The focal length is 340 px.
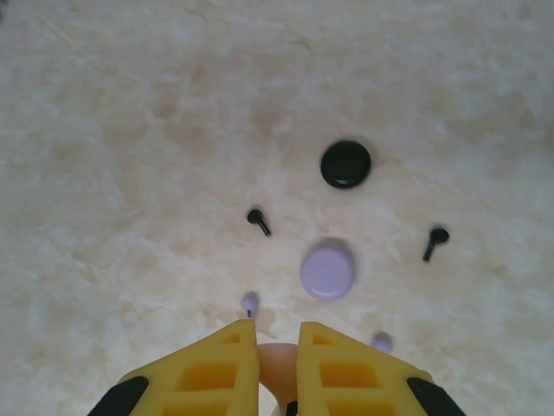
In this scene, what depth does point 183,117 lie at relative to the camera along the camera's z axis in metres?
0.408

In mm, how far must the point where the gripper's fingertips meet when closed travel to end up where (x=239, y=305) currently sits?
251

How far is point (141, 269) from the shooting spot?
0.371 metres

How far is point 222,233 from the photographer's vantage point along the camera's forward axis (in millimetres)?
358

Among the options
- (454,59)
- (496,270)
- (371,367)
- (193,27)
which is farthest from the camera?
(193,27)

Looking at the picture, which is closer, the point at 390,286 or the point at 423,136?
the point at 390,286

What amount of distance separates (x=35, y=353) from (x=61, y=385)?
5.2 centimetres

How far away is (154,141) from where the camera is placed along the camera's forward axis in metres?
0.409

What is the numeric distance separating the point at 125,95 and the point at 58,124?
10.7 centimetres

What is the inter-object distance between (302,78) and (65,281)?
0.358 meters

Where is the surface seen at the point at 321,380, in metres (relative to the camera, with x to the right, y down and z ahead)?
(0.008, 0.032, 0.065)

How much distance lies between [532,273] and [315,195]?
0.197 meters

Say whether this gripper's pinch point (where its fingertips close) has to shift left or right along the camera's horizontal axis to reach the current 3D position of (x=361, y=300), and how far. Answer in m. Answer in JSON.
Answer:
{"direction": "right", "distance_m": 0.076}

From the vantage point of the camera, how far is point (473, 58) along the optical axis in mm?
338

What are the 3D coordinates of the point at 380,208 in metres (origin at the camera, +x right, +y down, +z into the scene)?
(0.098, -0.003, 0.324)

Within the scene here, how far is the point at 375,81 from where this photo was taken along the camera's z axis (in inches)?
14.08

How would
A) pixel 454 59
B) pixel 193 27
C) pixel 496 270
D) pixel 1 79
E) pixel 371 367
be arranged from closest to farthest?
pixel 371 367 → pixel 496 270 → pixel 454 59 → pixel 193 27 → pixel 1 79

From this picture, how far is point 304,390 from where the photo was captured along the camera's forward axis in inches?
2.42

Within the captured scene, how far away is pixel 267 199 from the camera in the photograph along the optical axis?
0.355 meters

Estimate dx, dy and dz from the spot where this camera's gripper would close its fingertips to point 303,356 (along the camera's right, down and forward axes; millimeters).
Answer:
(5, -5, -21)

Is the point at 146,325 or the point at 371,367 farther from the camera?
the point at 146,325

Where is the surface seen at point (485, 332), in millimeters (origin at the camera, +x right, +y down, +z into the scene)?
(172, 100, 278)

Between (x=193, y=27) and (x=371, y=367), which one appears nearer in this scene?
(x=371, y=367)

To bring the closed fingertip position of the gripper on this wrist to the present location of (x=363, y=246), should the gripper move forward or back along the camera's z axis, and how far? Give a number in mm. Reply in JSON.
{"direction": "forward", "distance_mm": 226}

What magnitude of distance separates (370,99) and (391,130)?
4.2 cm

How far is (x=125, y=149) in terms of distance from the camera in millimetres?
417

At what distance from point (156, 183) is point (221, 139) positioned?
3.58 inches
